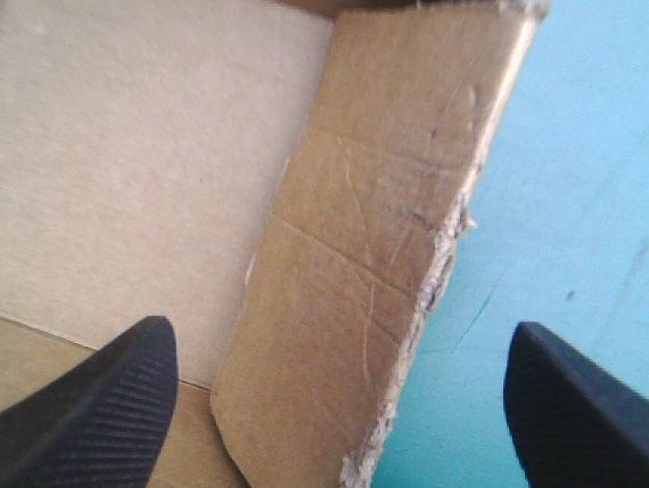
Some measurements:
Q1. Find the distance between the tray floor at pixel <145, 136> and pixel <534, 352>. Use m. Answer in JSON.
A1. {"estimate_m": 0.199}

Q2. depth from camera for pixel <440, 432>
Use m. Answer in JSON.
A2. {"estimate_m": 0.267}

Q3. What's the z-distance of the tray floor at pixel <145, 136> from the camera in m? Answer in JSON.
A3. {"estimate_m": 0.251}

